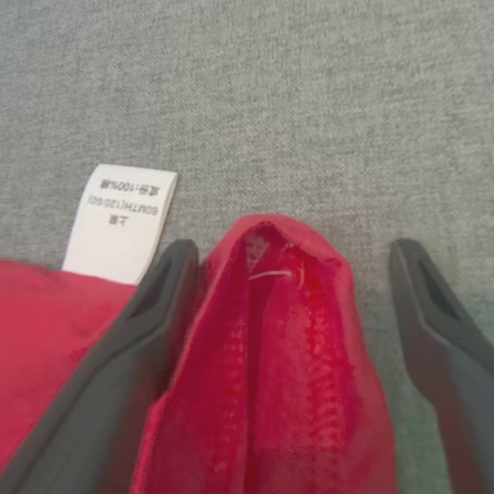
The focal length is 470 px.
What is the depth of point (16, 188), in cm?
13.6
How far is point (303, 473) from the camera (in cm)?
9.1
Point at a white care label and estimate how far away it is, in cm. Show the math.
Location: (121, 223)
Opposite edges: (103, 278), (135, 166)
Size in pixels = √((135 − 103)² + (278 − 166)²) = 116 px
Real size ≈ 3.0 cm
Distance from the camera = focal length × real size ÷ size in pixels = 470 × 3.0 ÷ 116 = 12.2 cm
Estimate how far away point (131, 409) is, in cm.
6.9
